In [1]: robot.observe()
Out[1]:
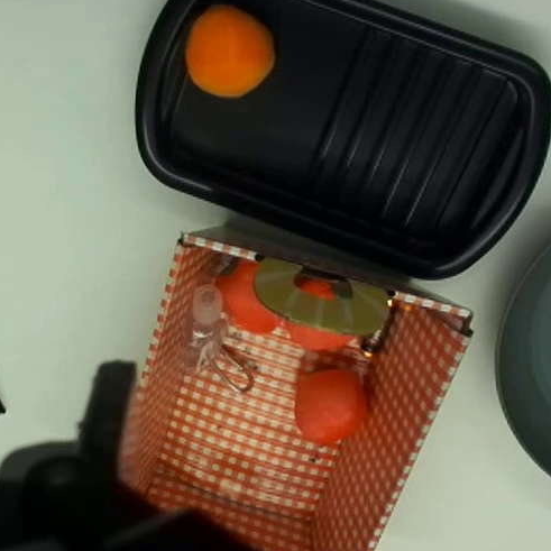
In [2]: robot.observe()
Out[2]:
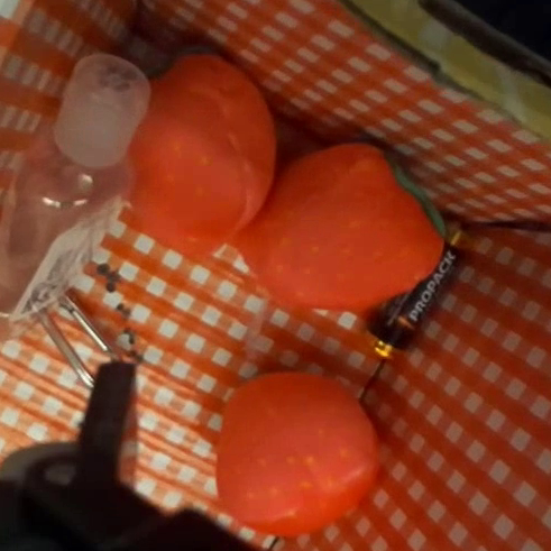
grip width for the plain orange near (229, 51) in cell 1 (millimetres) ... 56
